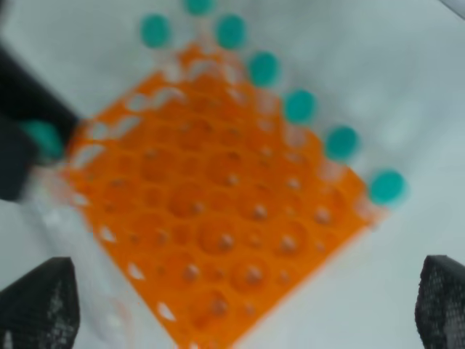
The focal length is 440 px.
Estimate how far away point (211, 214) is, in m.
0.325
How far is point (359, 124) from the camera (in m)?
0.391
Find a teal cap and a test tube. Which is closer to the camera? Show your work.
Teal cap: at (155, 33), depth ~ 41.4 cm
Test tube: at (299, 102), depth ~ 36.7 cm
Comparison: 36.7 < 41.4
Answer: test tube
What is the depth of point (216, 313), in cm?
30.7
